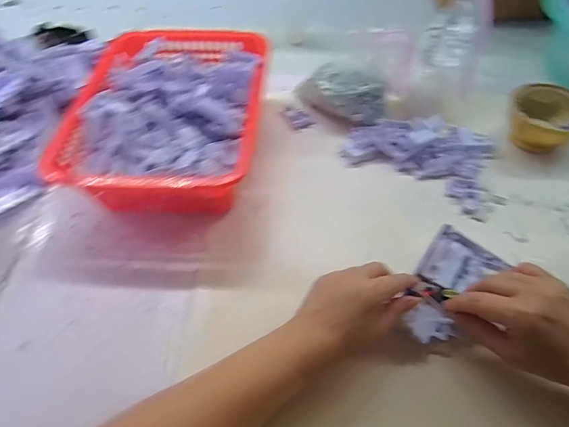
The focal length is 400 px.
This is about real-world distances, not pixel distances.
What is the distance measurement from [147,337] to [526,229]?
1.457 feet

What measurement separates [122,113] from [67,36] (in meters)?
0.365

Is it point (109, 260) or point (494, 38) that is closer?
point (109, 260)

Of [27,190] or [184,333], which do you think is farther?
[27,190]

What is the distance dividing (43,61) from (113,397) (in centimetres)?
50.5

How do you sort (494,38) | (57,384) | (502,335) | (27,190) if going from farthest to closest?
(494,38), (27,190), (57,384), (502,335)

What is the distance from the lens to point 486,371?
1.194ft

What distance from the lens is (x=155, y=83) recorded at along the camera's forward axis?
54.9cm

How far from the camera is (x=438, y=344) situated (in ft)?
1.236

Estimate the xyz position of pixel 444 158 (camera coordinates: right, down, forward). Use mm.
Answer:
(212, -72, 524)

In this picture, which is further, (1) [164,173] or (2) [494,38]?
(2) [494,38]

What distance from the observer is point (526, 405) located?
0.344 meters

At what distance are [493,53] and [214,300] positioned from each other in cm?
60.1

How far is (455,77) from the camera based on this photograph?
0.563m

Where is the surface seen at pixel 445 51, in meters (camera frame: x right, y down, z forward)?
(0.221, -0.220, 0.552)

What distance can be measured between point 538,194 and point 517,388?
251 mm

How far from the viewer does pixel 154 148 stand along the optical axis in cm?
48.5

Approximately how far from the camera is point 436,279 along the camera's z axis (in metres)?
0.409

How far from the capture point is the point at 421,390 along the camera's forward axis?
0.361 m

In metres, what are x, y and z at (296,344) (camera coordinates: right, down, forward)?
(0.010, 0.110, 0.329)

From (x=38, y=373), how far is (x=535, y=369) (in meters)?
0.449

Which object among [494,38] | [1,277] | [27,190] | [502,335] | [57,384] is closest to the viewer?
[502,335]

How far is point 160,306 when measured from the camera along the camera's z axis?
1.391ft
